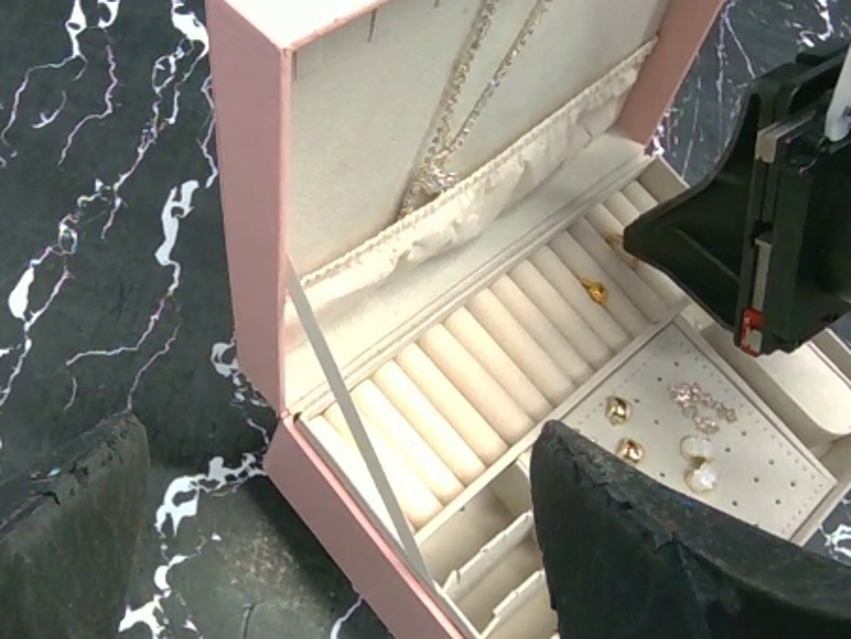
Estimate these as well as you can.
The separation between the fingertips and the box lid measures 8.9 cm.
